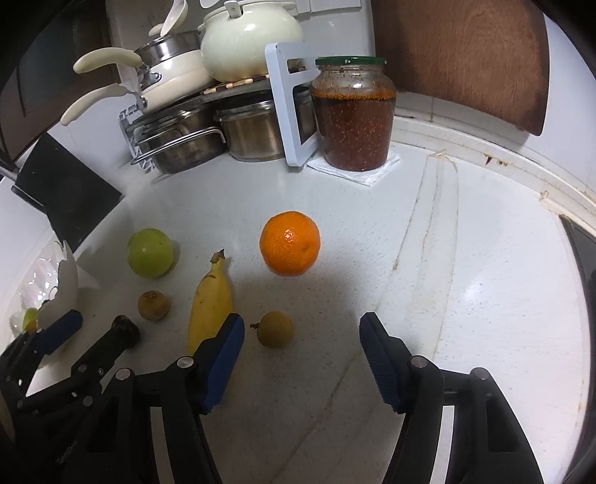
the surface at (328, 69) z-depth (mm) = 186
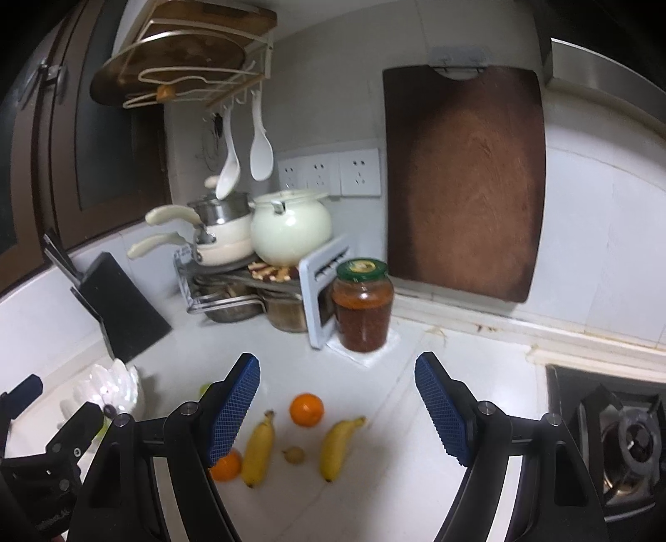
the surface at (349, 362) z-depth (mm) = 416
